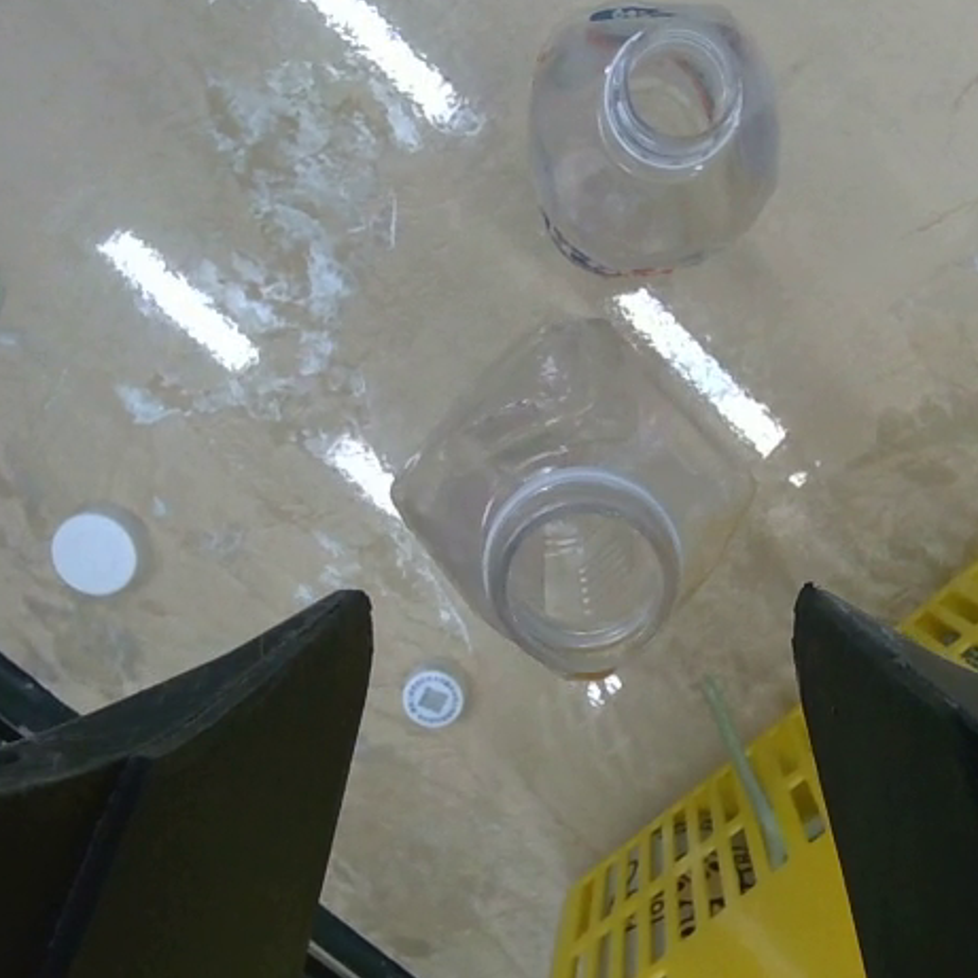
**Question:** Estimate the distance between the camera and the small labelled bottle located at 652,136. [centimetres]
**Answer:** around 18.6 centimetres

**Question:** teleop here, will the white cap located at 431,696 fit between the pads at 1 centimetre open? Return a boolean.
**Answer:** false

**Question:** Give me the depth of the white cap located at 431,696. [centimetres]
**Answer:** around 40.3 centimetres

**Question:** Work out how far the small labelled bottle located at 652,136 is from the white cap located at 431,696. [centimetres]
**Answer:** around 29.4 centimetres

